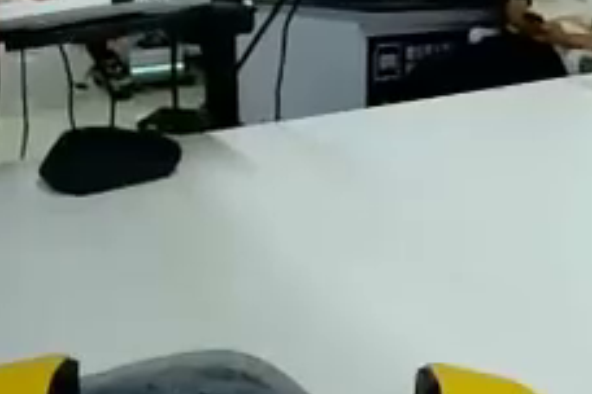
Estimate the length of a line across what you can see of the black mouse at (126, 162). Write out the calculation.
Actual size ~ 9.5 cm
Edges: (42, 162), (177, 162)
Size in the image = 177 - 42 = 135 px
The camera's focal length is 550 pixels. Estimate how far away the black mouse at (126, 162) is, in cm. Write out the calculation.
Distance from the camera = focal length * actual size / size in the image = 550 * 9.5 / 135 = 38.7 cm
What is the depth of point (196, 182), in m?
0.373
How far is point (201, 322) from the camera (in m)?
0.217
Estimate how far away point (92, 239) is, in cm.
29.0
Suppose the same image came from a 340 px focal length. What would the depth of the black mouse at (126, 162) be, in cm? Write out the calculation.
Distance from the camera = focal length * actual size / size in the image = 340 * 9.5 / 135 = 23.9 cm
